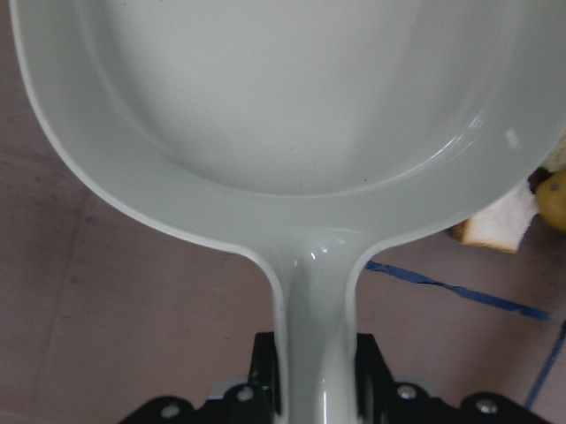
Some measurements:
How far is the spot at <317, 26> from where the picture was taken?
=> The spot at <317, 26> appears at a camera distance of 19.7 centimeters.
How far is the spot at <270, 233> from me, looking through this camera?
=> The distance between the camera and the spot at <270, 233> comes out to 16.3 centimeters.
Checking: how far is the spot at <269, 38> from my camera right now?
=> The spot at <269, 38> sits 19.8 centimeters from the camera.
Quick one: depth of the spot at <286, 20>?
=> The distance between the lens and the spot at <286, 20> is 19.6 centimeters.
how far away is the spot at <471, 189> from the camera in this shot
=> From the viewpoint of this photo, the spot at <471, 189> is 16.0 centimeters away.
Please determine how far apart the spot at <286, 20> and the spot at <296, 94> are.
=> Going straight from the spot at <286, 20> to the spot at <296, 94> covers 3.4 centimeters.
